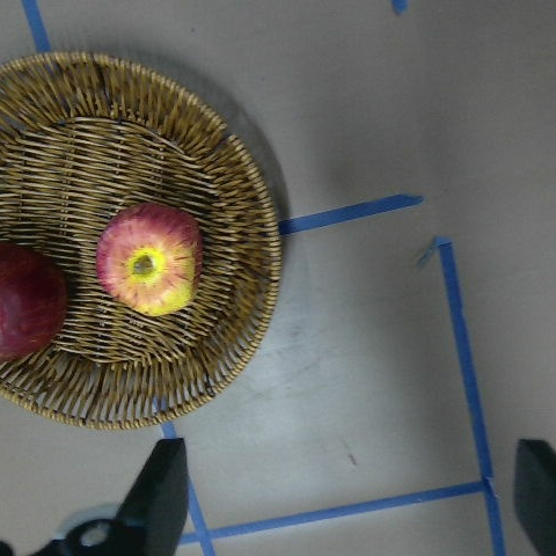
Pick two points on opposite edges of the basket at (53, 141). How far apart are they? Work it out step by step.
Actual size ≈ 25.3 cm
Edge pixels: (101, 55), (101, 428)
Size in pixels = 428 − 55 = 373 px
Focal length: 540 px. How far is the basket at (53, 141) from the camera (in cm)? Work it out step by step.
Depth = focal length × actual size ÷ size in pixels = 540 × 25.3 ÷ 373 = 36.6 cm
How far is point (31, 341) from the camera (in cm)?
34.5
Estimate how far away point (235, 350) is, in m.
0.384
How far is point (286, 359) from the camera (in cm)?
41.4
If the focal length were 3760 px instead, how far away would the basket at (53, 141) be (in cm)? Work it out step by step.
Depth = focal length × actual size ÷ size in pixels = 3760 × 25.3 ÷ 373 = 255.0 cm
